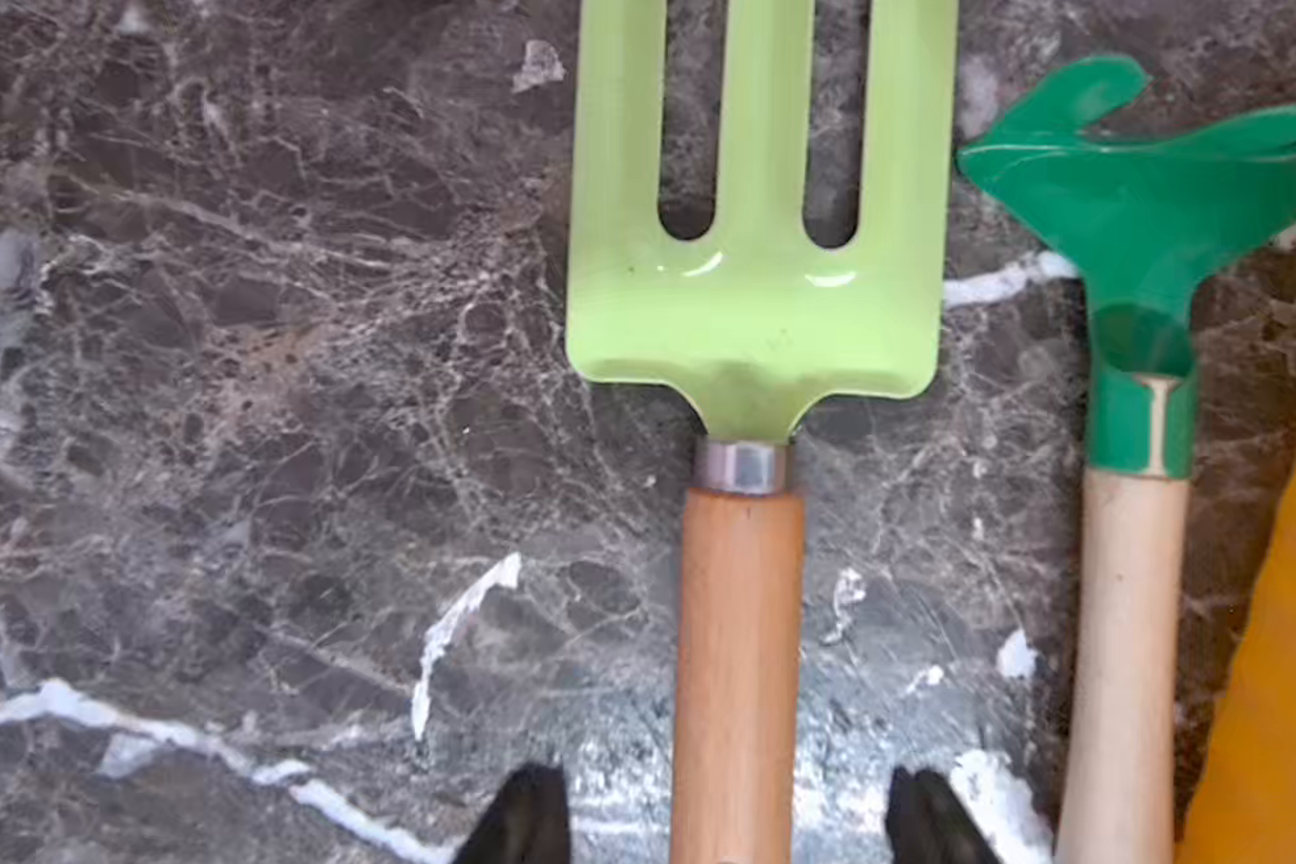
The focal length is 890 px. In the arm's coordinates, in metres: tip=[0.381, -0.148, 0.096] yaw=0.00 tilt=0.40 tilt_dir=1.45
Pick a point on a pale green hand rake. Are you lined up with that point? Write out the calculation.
Pale green hand rake: at (765, 322)
Where the gripper would land: (713, 595)
Offset right in the image ≈ 0.010 m
Offset up in the image ≈ 0.044 m
Image right, in the arm's axes = (cos(yaw), sin(yaw)) = (cos(0.00), sin(0.00)) = (1.000, 0.000)
Image up, in the arm's axes = (-sin(yaw), cos(yaw)) = (0.000, 1.000)
Move = offset right · image right + offset up · image up = 0.010 · (1.000, 0.000) + 0.044 · (0.000, 1.000) = (0.010, 0.044) m
Goal = tip + move = (0.381, -0.148) + (0.010, 0.044) = (0.391, -0.104) m
Length of the move = √(0.010² + 0.044²) = 0.045 m
Lined up (within 0.02 m)? 0.045 ≥ 0.02, so no
